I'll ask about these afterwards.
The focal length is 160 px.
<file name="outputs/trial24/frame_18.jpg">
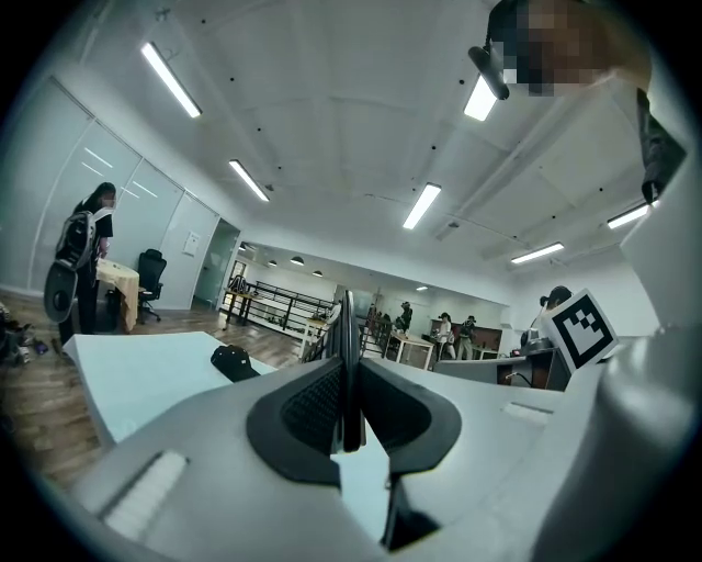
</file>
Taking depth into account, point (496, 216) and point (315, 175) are 3.96 meters apart.
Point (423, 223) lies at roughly 3.91 meters from the camera.
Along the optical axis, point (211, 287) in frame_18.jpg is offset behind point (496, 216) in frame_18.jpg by 1.12 meters.
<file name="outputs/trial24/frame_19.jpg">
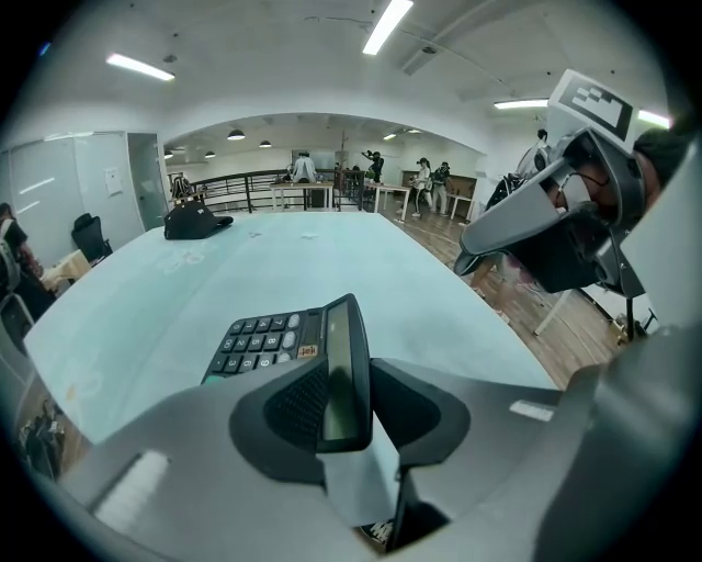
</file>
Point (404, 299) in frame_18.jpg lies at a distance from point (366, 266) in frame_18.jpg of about 2.25 meters.
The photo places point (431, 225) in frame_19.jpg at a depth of 3.62 meters.
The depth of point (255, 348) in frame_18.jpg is 2.48 meters.
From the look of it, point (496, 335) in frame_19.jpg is 0.19 meters from the camera.
